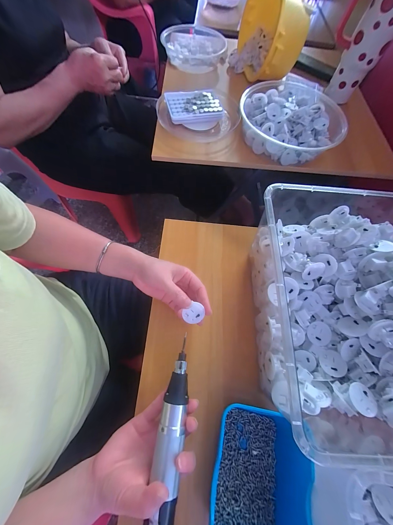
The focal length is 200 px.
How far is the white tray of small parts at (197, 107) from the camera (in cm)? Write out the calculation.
Edges: (167, 109), (222, 106)
Physical size ≈ 13.0 cm
Size in the image = sqrt((222 - 167)^2 + (109 - 106)^2) = 55 px
Depth = focal length * physical size / size in the image = 200 * 13.0 / 55 = 47.3 cm
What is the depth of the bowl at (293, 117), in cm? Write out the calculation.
Edges: (242, 123), (347, 123)
Physical size ≈ 25.3 cm
Size in the image = 347 - 242 = 105 px
Depth = focal length * physical size / size in the image = 200 * 25.3 / 105 = 48.2 cm
